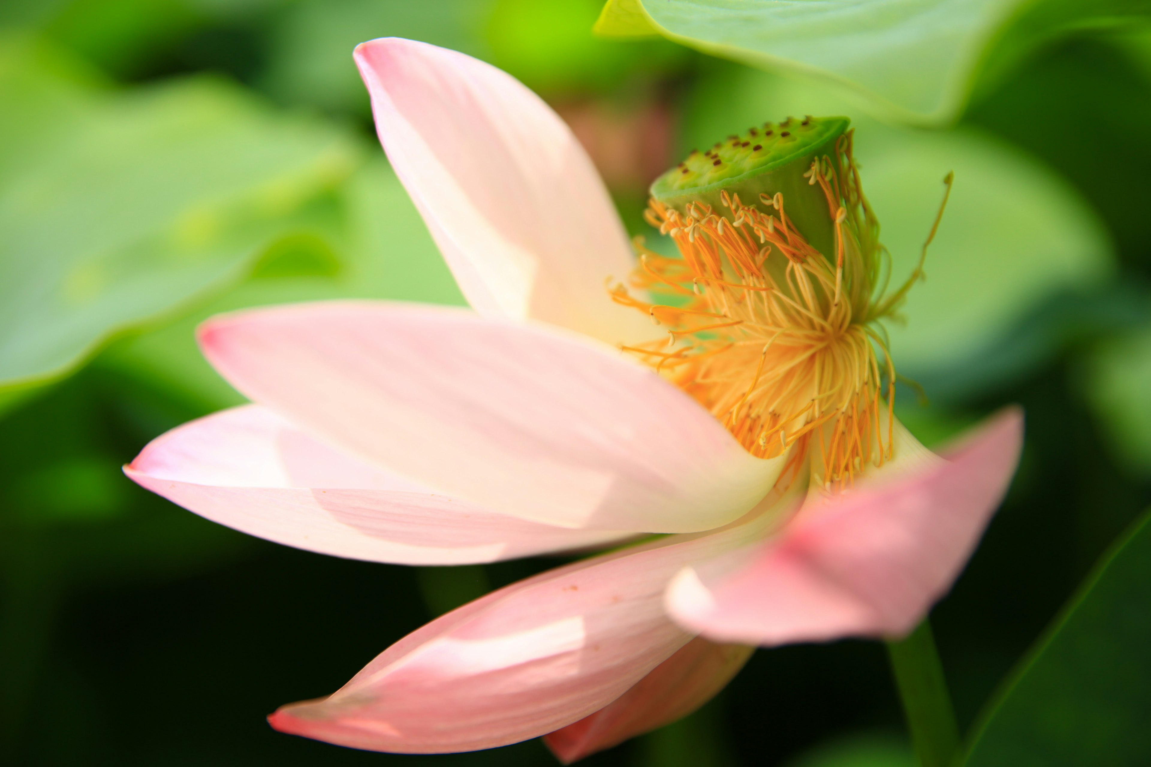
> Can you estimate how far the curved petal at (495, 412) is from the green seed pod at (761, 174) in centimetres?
7
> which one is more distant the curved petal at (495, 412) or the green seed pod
green seed pod
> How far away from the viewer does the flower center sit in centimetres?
26
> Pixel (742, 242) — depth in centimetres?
25
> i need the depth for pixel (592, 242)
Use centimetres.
26
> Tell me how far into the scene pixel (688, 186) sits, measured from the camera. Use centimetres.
24
